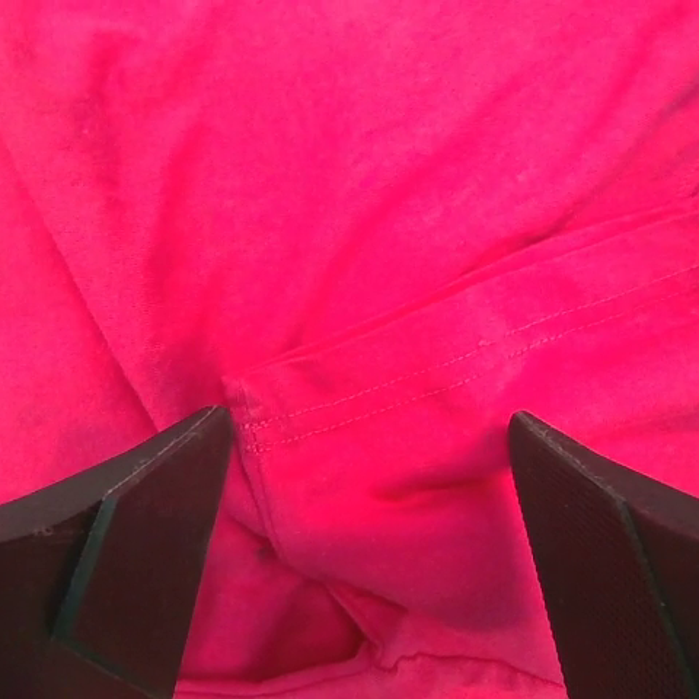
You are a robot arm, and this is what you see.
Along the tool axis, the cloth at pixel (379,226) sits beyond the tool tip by 4.7 cm.
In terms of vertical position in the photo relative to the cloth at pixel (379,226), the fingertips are further down.
